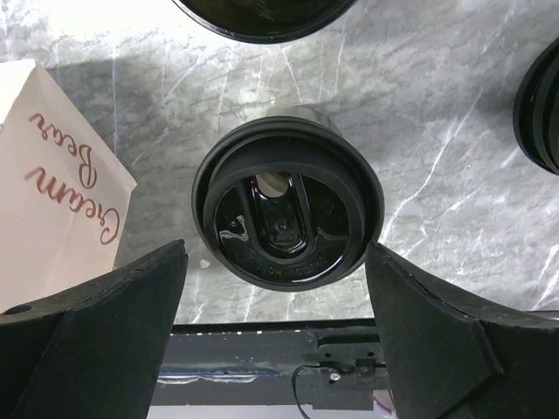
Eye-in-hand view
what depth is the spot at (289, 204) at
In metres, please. It's about 0.146 m away.
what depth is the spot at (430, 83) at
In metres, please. It's about 0.215 m away.
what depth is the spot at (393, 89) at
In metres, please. It's about 0.219 m away.
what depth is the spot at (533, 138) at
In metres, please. It's about 0.196 m away.
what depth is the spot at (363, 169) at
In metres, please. It's about 0.143 m away.
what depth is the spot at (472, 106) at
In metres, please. It's about 0.219 m away.
